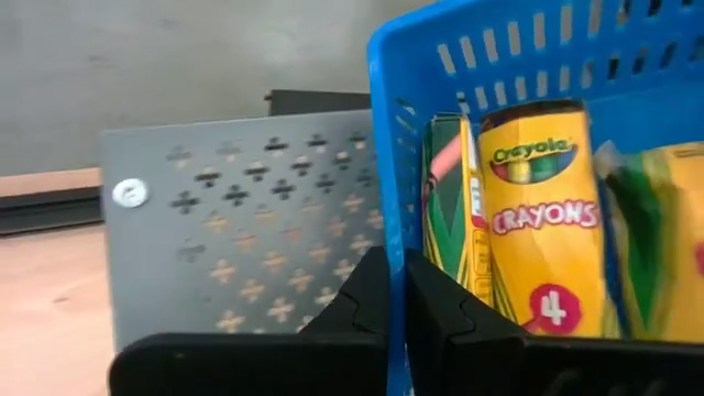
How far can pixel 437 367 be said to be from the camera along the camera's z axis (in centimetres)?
6.4

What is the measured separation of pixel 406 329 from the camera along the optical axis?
0.282ft

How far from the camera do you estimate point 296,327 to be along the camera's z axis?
0.118 metres

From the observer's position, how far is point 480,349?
0.158ft

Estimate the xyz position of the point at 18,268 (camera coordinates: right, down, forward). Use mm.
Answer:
(-202, 41, 211)

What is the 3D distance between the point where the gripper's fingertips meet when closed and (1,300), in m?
0.239

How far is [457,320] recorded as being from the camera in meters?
0.064

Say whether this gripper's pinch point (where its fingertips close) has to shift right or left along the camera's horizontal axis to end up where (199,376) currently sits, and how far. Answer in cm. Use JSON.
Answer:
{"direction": "left", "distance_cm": 2.6}

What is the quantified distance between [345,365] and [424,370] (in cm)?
4.3

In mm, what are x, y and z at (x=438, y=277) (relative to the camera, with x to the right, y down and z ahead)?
(20, 18, 84)

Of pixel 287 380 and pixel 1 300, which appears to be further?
pixel 1 300

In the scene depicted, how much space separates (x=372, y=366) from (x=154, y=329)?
101 millimetres

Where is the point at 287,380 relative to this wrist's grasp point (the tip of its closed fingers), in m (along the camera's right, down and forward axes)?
(-0.017, -0.001, -0.073)

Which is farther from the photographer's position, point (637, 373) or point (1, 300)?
point (1, 300)

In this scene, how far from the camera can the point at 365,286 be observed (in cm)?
7.8

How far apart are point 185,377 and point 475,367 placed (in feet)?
0.119

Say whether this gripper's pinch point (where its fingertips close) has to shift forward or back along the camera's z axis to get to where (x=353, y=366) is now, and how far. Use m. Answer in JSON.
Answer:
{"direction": "back", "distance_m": 0.074}

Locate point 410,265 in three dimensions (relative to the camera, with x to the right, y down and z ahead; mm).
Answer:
(14, 17, 92)

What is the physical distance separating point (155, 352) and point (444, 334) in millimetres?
44

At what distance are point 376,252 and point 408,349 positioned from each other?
1.09 inches

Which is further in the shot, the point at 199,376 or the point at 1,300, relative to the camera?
the point at 1,300

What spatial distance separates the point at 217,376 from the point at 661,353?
44 millimetres

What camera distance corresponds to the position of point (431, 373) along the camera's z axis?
0.220 feet

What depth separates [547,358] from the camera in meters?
0.035

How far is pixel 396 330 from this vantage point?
0.090 metres
